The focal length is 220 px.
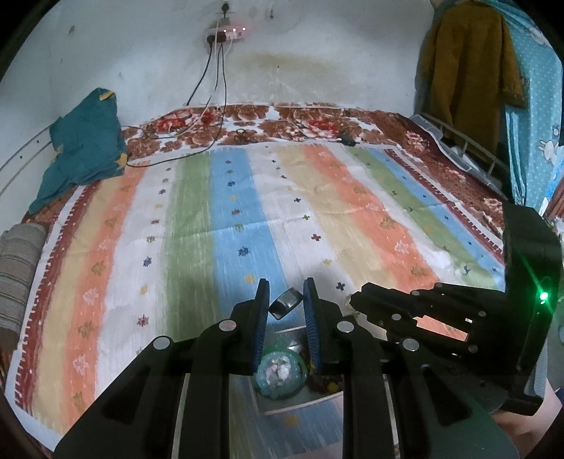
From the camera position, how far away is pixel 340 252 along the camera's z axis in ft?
1.328

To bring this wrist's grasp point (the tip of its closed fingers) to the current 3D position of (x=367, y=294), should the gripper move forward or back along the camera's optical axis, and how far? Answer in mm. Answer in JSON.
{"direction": "forward", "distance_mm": 37}

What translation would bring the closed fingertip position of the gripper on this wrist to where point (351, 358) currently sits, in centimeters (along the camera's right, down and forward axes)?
(2.2, 0.6, -7.1)

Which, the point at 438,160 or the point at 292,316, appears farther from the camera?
the point at 438,160

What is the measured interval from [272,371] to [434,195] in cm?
73.4

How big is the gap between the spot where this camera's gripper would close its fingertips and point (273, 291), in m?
0.217

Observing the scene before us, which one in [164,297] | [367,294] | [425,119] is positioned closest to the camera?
[367,294]

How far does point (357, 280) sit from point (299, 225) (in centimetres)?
16.2

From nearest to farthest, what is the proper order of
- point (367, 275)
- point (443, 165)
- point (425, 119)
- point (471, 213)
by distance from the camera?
point (367, 275) < point (471, 213) < point (443, 165) < point (425, 119)

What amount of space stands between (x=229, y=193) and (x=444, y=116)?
1.248m

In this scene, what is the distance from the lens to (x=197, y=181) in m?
0.540

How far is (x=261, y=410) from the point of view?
20.0 cm

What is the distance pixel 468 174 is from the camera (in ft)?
2.602

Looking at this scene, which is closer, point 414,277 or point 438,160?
point 414,277

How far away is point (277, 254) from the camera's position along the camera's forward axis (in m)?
0.392

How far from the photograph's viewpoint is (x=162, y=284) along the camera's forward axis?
0.314 meters

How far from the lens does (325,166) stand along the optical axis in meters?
0.651

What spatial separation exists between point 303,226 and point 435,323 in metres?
0.327

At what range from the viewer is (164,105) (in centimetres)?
76.4

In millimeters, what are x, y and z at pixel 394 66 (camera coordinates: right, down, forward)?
(626, -951, 851)

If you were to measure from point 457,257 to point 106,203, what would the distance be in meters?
0.942

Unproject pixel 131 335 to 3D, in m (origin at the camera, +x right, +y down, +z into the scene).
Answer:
(-0.233, 0.155, 0.239)

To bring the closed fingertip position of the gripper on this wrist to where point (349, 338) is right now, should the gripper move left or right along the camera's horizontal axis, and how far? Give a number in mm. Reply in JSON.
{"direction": "right", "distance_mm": 23}

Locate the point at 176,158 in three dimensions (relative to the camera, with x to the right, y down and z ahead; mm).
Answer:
(-367, -249, 630)

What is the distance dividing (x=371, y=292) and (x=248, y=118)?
91.3 centimetres

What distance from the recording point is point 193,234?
1.333 feet
